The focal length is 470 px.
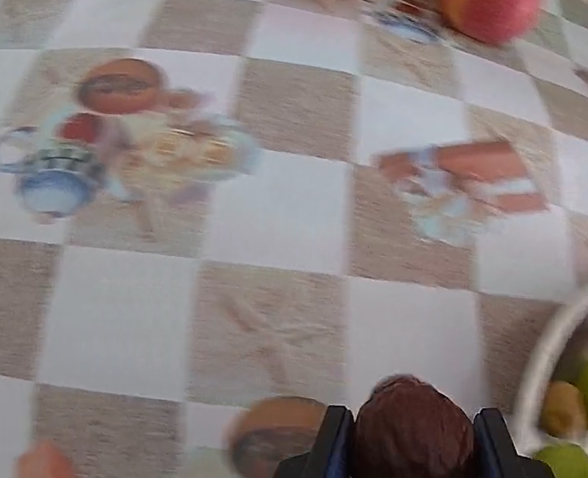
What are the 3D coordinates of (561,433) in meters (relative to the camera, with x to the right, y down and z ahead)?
(0.116, 0.086, 0.167)

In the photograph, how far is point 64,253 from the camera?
191 mm

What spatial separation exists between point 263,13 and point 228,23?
2.4cm

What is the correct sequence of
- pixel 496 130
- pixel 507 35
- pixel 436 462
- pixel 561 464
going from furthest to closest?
pixel 507 35 > pixel 496 130 > pixel 561 464 > pixel 436 462

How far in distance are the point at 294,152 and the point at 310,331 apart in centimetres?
9.0

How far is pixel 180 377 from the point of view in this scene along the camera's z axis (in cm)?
17.5

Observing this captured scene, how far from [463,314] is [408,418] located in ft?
0.390

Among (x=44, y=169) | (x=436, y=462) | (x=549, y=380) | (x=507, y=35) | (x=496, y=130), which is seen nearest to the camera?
(x=436, y=462)

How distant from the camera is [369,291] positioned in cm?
20.3

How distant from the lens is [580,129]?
0.273 meters

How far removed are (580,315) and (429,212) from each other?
0.090 metres

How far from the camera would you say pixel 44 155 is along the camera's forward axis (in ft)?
0.688

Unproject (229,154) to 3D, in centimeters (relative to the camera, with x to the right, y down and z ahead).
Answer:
(-3.3, -4.1, 22.4)

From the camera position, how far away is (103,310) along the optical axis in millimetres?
182

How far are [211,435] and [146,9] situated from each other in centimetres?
25.0

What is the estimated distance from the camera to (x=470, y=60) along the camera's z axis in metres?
0.289

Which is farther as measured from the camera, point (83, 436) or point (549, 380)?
point (549, 380)

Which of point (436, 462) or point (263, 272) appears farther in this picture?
point (263, 272)

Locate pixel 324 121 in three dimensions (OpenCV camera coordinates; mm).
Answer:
(14, -61, 239)

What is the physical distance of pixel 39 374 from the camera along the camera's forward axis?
166 mm

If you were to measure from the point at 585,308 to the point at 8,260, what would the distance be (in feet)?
0.873

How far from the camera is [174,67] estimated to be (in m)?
0.243

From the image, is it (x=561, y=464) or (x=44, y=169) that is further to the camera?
(x=44, y=169)
